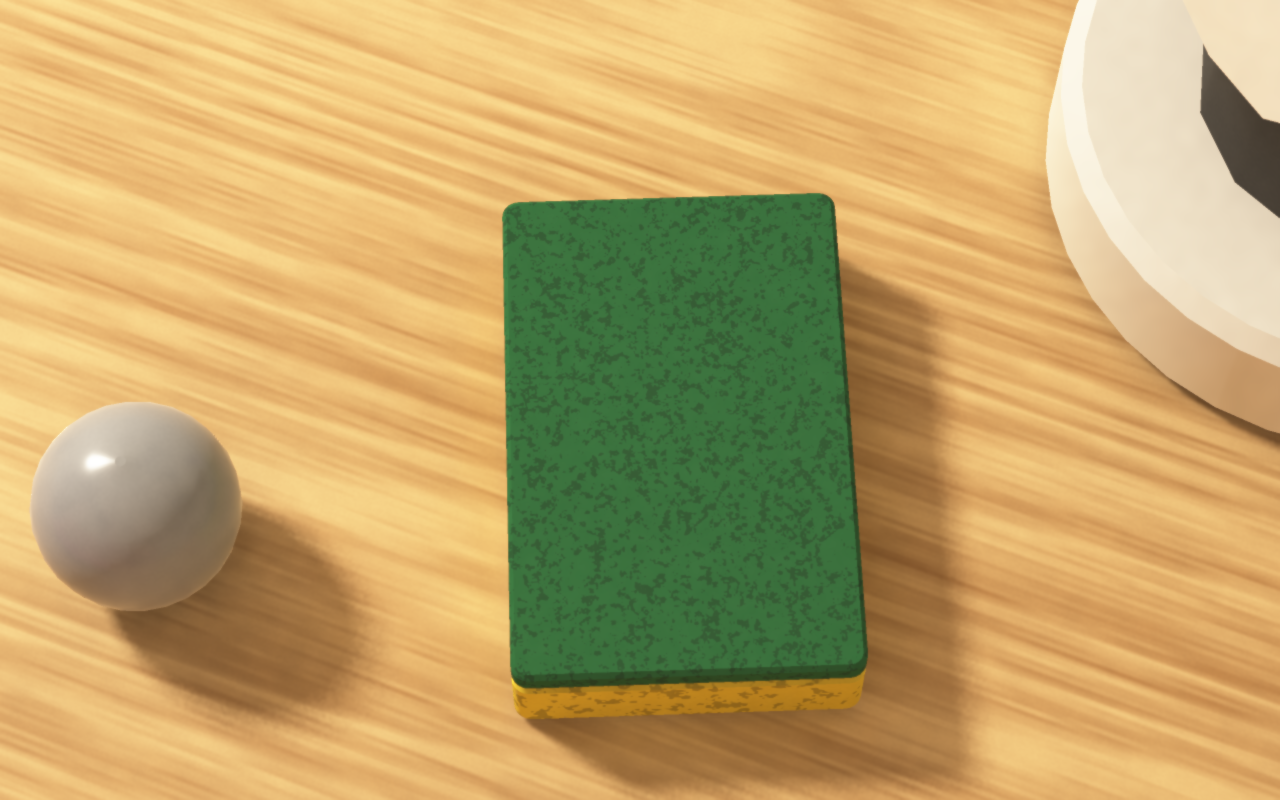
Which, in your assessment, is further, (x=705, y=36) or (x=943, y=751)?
(x=705, y=36)

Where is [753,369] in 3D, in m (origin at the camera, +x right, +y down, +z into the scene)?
(0.024, -0.006, 0.626)

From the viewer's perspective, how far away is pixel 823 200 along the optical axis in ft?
2.114

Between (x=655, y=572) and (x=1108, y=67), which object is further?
(x=1108, y=67)

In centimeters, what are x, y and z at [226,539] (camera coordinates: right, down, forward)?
(-8.4, 2.8, 60.9)

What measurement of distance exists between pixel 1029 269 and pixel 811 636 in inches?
4.43

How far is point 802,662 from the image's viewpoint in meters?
0.597

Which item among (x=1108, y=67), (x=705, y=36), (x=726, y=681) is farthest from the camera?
(x=705, y=36)

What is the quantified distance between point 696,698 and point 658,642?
0.017 meters

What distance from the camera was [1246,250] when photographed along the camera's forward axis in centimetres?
62.7

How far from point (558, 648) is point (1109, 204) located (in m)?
0.150

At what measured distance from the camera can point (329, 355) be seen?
655 millimetres

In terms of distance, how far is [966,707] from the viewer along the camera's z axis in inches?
24.38

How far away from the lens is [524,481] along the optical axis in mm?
615

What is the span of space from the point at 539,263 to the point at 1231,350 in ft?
0.477

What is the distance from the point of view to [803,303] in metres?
0.633

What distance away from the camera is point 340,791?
24.06 inches

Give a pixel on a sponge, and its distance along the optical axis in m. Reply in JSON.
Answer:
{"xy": [679, 458], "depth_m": 0.617}
